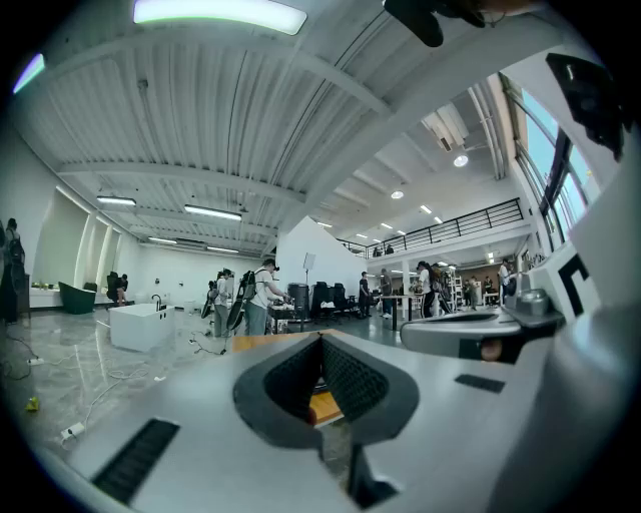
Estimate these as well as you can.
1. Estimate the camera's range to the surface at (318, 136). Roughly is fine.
155 cm or so.
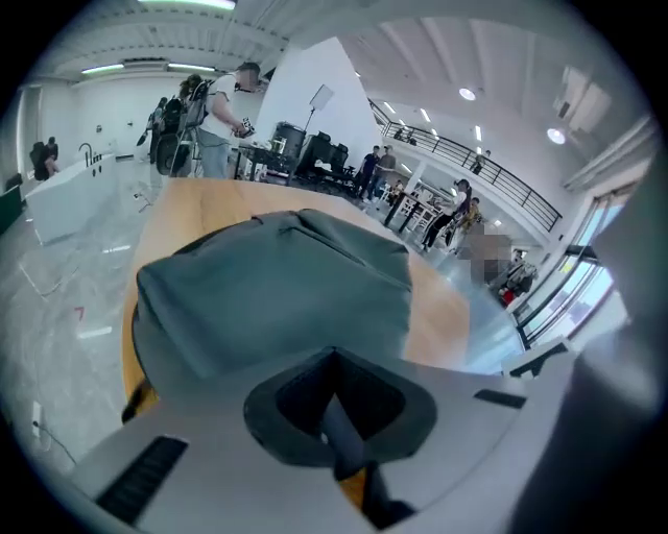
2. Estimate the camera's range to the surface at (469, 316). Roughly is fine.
49 cm or so.
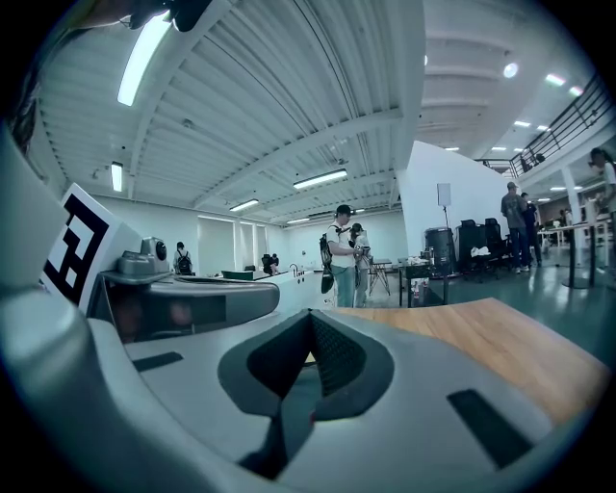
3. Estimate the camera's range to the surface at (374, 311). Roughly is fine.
74 cm or so.
